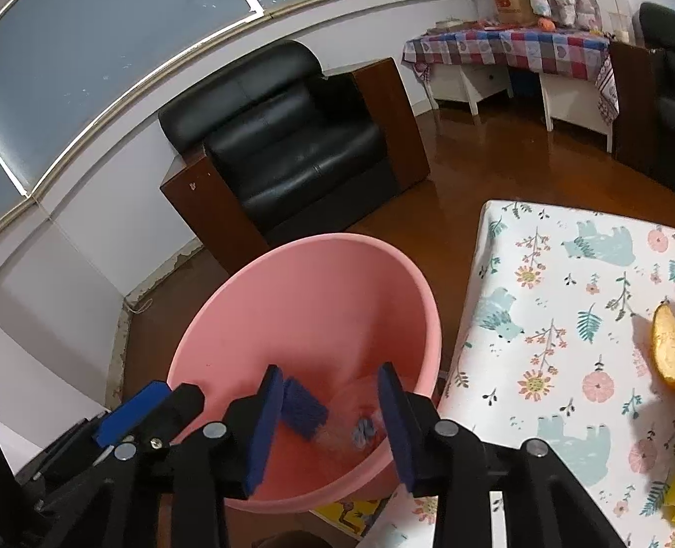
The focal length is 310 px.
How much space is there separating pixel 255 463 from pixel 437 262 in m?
0.899

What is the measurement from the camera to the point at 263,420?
3.41 inches

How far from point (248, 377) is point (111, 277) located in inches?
69.36

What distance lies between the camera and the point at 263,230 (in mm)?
1017

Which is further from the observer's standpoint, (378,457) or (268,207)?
(268,207)

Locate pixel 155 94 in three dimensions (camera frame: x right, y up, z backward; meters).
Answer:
(-0.877, 0.897, -1.122)

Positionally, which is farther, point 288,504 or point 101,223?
point 101,223

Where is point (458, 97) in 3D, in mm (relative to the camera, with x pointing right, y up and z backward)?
(741, 1101, -1574)

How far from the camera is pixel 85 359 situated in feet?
3.321

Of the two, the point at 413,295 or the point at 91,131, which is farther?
the point at 91,131

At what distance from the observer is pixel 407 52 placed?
153.7 cm

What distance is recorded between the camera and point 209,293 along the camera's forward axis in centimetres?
131.1

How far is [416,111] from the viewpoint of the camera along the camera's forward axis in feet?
5.947

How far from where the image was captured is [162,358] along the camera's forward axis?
3.704 feet

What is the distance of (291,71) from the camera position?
121.5 cm

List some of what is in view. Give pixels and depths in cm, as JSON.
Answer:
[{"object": "floral cloth", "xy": [575, 306], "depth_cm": 16.4}, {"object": "wrapper", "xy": [365, 431], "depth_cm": 28.7}]

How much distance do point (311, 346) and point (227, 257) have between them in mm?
778

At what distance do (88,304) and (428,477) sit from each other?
1759 mm
